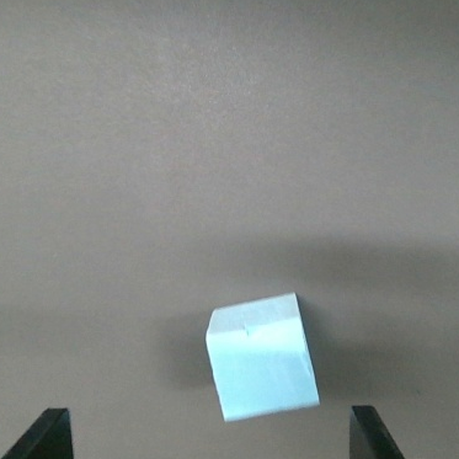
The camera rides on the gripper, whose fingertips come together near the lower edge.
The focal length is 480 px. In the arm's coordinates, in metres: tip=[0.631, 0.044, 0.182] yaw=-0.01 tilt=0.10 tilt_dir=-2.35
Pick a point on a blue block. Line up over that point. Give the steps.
Blue block: pixel (256, 343)
Spot straight below the gripper: (241, 323)
Offset right in the picture ≈ 0.010 m
Offset up in the picture ≈ -0.010 m
Picture right, in the arm's axes = (cos(yaw), sin(yaw)) = (cos(-0.01), sin(-0.01)) = (1.000, -0.010)
Picture up, in the arm's axes = (-sin(yaw), cos(yaw)) = (0.010, 1.000)
Move = offset right × picture right + offset up × picture up = 0.010 × (1.000, -0.010) + (-0.010) × (0.010, 1.000) = (0.010, -0.010) m
Goal = tip + move = (0.631, 0.044) + (0.010, -0.010) = (0.641, 0.034) m
Distance to move = √(0.010² + (-0.010)²) = 0.014 m
Already lined up (within 0.02 m)? 0.014 < 0.02, so yes
